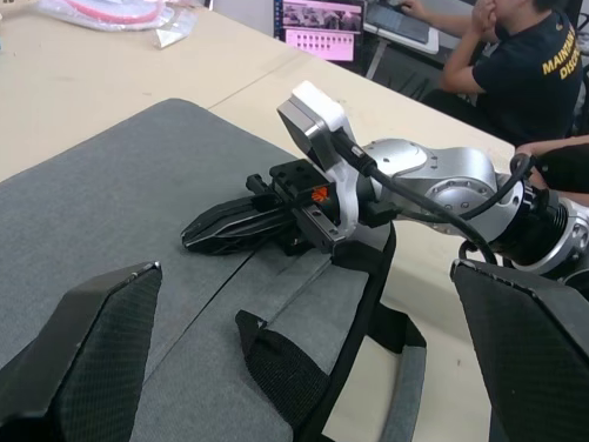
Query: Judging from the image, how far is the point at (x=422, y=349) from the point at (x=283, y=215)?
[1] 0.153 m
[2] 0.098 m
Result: 1
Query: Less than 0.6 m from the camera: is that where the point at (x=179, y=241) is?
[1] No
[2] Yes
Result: 2
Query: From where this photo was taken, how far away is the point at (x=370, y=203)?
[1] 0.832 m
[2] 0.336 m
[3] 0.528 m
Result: 2
